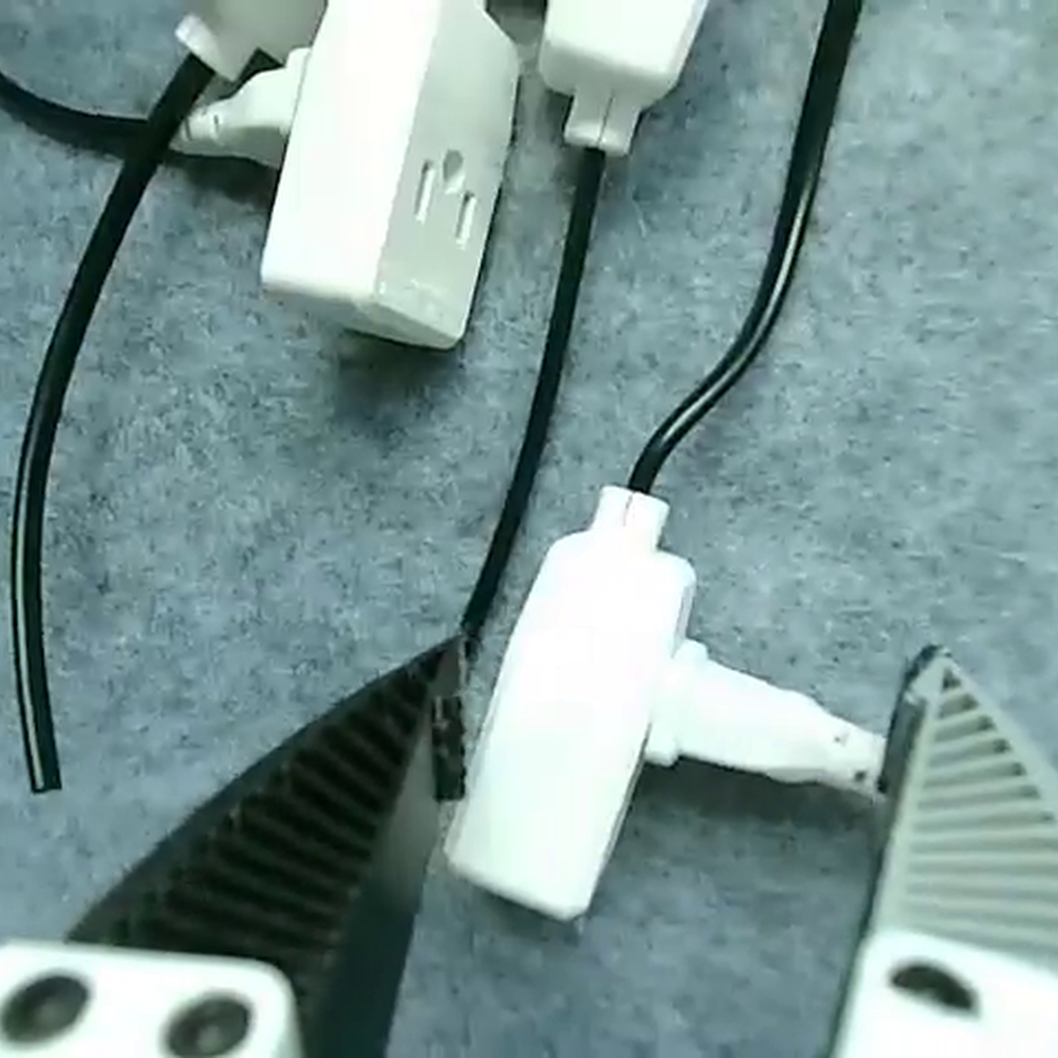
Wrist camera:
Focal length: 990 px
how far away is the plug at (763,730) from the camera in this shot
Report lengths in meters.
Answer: 0.129
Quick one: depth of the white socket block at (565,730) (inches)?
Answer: 5.1
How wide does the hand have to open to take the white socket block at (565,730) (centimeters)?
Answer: 2.1
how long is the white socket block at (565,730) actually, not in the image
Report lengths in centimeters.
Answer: 5.6
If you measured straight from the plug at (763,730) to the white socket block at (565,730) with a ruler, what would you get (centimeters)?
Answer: 2.6
